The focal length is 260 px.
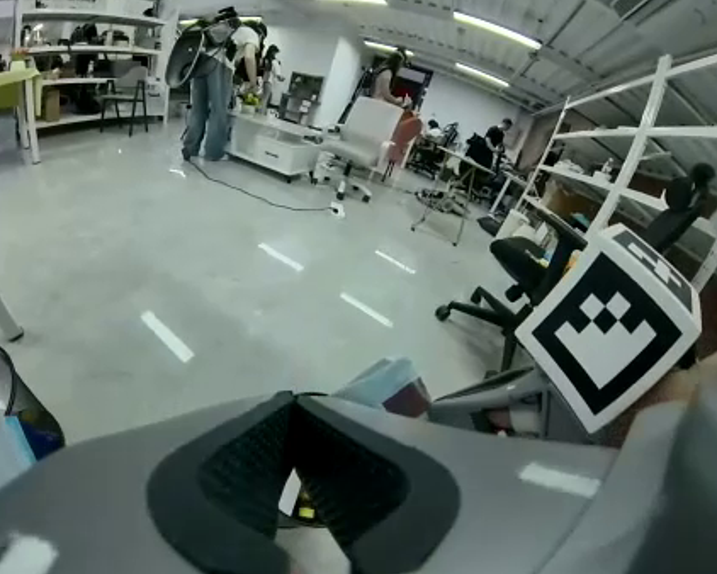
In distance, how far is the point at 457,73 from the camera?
4.616m

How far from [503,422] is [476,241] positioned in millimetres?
2758

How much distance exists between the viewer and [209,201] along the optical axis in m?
1.312

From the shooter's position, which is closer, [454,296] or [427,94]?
[454,296]

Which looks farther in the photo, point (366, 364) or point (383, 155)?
point (383, 155)

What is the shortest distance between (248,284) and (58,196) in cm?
134.6

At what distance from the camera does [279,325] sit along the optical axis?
85.6 cm

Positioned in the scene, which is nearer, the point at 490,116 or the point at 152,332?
the point at 152,332

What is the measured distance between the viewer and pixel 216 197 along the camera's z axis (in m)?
1.370

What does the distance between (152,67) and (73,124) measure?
55.33 inches

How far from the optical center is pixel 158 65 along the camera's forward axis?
2098 millimetres

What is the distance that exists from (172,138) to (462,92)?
226.94 inches

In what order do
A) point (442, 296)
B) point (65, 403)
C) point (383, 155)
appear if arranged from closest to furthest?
point (65, 403), point (442, 296), point (383, 155)

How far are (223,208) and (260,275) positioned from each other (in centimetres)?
63.9

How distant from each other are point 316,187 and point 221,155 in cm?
93.7

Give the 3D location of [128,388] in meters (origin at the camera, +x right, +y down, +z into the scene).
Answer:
(-0.564, 0.279, 0.464)

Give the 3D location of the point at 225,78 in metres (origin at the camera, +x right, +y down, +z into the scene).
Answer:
(-0.954, -1.665, 1.466)

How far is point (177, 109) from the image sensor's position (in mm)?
3017

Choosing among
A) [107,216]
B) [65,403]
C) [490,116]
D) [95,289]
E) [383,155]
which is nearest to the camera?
[65,403]

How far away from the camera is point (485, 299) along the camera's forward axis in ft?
4.773

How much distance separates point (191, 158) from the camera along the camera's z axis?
5.775 feet

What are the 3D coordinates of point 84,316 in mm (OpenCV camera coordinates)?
(-828, 113, 505)

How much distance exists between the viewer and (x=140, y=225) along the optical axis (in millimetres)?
909
